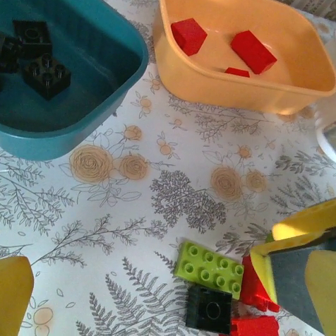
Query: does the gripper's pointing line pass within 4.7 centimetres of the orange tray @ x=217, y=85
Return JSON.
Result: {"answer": false}
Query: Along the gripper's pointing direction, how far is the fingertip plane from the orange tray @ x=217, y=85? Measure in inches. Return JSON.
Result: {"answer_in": 9.3}
